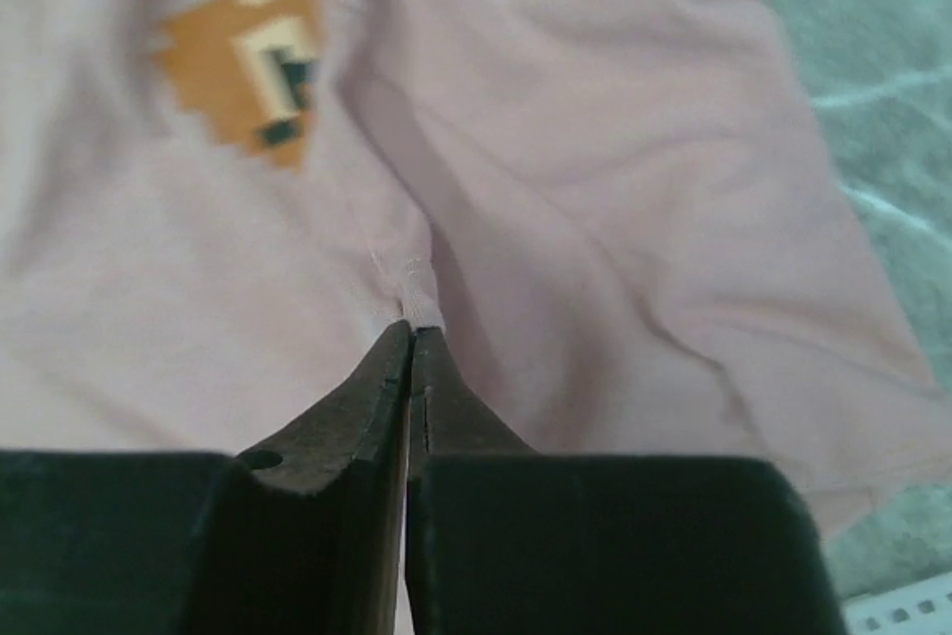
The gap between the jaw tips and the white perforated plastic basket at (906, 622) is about 10 inches.
